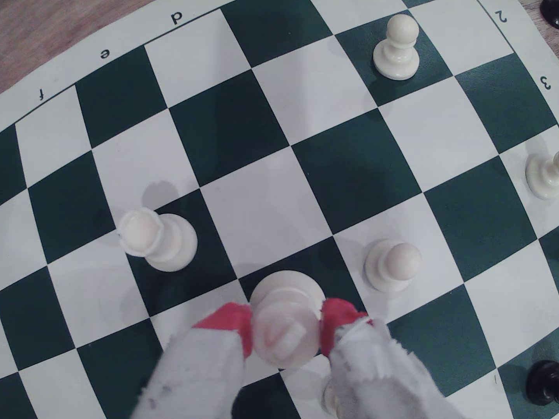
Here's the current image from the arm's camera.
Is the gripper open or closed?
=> Closed on a white piece
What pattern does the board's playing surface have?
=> It has a checkered pattern of dark green and white squares.
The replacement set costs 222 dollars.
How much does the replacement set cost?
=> 222 dollars
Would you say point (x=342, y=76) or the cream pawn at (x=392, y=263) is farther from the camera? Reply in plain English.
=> I'd go with point (x=342, y=76).
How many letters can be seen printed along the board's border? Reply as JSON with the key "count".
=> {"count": 3}
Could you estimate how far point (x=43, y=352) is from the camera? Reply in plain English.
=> That's 6.8 in.
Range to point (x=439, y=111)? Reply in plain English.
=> It's roughly 6.9 in from the lens.
